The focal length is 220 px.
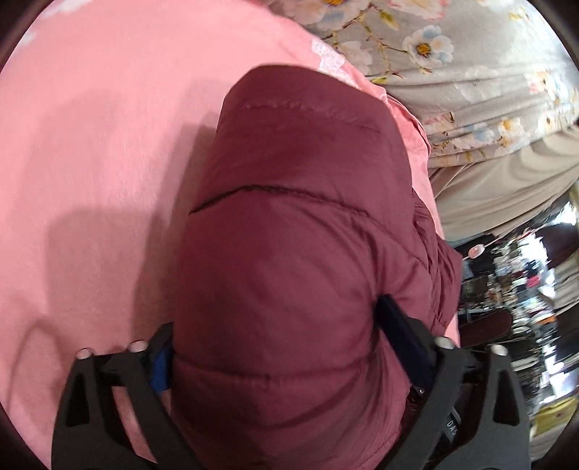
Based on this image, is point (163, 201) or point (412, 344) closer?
point (412, 344)

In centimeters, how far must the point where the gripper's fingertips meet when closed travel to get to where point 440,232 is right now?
67.2

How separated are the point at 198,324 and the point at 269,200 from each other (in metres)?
0.05

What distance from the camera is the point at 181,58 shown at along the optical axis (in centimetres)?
16.6

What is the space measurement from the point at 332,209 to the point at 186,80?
203 millimetres

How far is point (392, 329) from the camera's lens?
0.288 feet

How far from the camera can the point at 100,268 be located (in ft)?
0.31

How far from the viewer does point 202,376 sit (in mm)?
66

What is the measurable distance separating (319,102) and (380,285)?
10.1 cm

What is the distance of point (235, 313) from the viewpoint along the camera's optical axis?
0.07 metres

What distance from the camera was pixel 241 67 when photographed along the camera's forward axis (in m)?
0.22

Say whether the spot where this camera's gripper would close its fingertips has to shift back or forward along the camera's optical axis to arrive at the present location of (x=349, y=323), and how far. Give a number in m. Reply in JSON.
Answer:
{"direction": "back", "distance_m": 0.046}

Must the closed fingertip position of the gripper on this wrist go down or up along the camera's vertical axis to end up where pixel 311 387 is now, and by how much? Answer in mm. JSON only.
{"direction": "down", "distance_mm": 23}

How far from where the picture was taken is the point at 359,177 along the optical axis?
0.10m

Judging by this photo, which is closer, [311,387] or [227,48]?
[311,387]

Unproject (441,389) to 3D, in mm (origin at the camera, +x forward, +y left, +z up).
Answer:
(42, -46, -47)

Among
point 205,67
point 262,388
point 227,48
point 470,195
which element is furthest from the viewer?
point 470,195

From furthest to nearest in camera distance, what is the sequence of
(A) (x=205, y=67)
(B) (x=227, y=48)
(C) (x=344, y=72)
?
(C) (x=344, y=72) → (B) (x=227, y=48) → (A) (x=205, y=67)

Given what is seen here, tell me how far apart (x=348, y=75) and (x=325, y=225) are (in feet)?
1.90

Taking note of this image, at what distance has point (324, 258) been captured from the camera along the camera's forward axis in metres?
0.08

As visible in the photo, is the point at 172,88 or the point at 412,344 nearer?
the point at 412,344

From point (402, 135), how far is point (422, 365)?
0.75 meters

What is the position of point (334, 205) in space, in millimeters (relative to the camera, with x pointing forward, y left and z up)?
(88, -18, 12)

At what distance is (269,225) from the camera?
0.256ft

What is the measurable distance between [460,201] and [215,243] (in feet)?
3.56

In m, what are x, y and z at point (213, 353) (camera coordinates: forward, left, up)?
(0.068, 0.028, -0.043)

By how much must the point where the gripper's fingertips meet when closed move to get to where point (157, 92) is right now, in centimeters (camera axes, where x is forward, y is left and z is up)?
(1.0, 11.7, 16.1)
